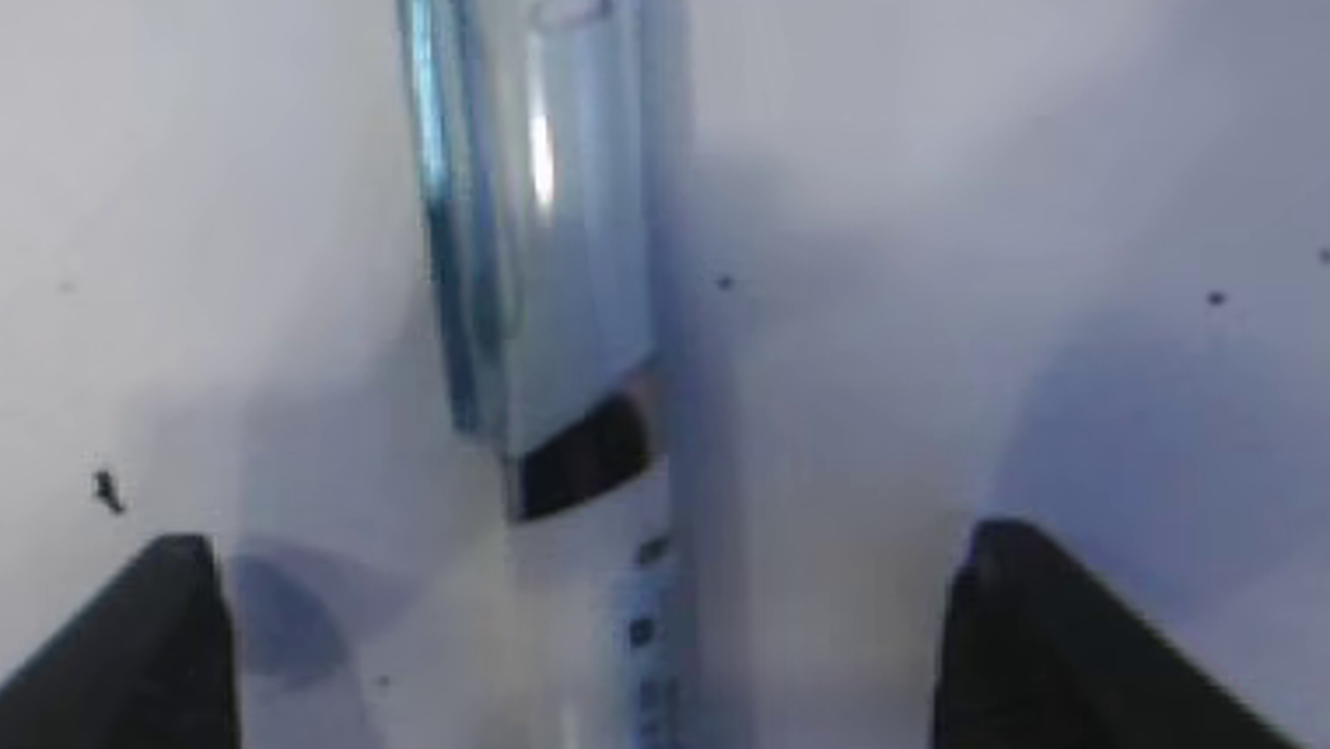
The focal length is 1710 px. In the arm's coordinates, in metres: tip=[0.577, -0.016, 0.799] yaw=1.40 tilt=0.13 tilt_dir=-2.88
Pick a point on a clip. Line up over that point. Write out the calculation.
Clip: pixel (449, 215)
Spot straight below the gripper: (575, 578)
Gap right in the picture ~ -0.009 m
Gap up in the picture ~ 0.026 m
Picture right, in the arm's axes = (cos(yaw), sin(yaw)) = (cos(1.40), sin(1.40)) = (0.170, 0.985)
Picture up, in the arm's axes = (-sin(yaw), cos(yaw)) = (-0.985, 0.170)
Move = gap right * picture right + gap up * picture up = -0.009 * (0.170, 0.985) + 0.026 * (-0.985, 0.170) = (-0.027, -0.004) m
New position = tip + move = (0.577, -0.016) + (-0.027, -0.004) = (0.550, -0.020) m
Distance to move = sqrt((-0.027)**2 + (-0.004)**2) = 0.027 m
Lined up to begin with (within 0.02 m)? 0.027 >= 0.02, so no
